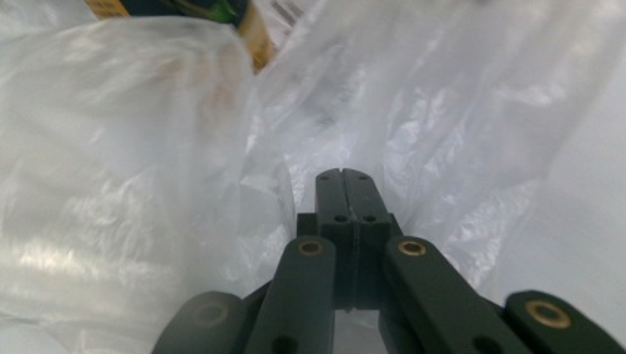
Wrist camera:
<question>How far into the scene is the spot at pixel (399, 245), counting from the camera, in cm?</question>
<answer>Roughly 7.0 cm from the viewpoint.</answer>
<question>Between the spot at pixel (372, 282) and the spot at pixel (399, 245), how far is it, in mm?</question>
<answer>That's roughly 14 mm.</answer>
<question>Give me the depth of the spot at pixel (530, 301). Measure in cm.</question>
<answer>It's 5.6 cm away.</answer>
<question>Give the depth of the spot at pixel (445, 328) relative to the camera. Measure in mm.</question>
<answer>Close to 49 mm.</answer>
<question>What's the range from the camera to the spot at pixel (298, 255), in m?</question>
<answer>I'd say 0.067 m.</answer>
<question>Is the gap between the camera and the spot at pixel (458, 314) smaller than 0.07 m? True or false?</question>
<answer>true</answer>
